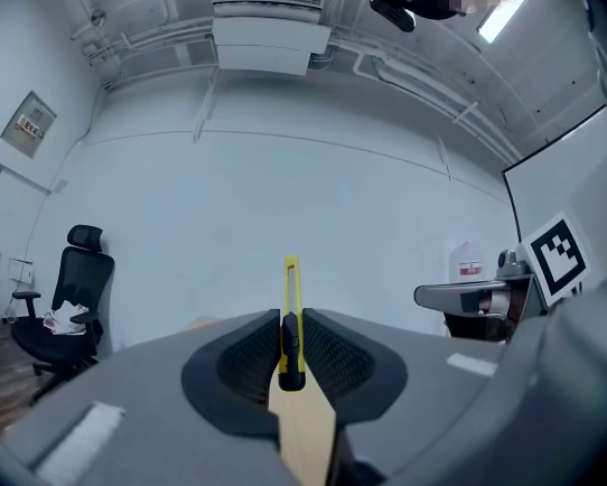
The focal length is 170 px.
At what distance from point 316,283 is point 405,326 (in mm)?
796

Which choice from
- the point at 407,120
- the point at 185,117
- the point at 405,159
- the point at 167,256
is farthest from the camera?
the point at 407,120

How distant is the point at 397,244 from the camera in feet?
3.963

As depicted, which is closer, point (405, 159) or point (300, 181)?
point (300, 181)

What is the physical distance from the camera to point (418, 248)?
1.249m

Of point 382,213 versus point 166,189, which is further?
point 382,213

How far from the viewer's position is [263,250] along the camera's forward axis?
1004mm

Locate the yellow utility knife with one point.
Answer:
[290, 298]

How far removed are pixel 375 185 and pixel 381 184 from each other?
6.2cm

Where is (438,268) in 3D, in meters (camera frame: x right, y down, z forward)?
(1.166, 0.230, 1.271)

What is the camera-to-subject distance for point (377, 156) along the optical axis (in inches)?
52.22

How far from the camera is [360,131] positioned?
4.400 feet

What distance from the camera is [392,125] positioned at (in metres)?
1.466

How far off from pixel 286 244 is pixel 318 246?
0.208 metres

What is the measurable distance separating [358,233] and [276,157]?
804mm

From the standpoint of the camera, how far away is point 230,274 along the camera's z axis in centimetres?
94.0

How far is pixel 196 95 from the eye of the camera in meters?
1.071

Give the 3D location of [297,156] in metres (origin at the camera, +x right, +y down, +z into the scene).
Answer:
(-0.038, -0.645, 1.161)
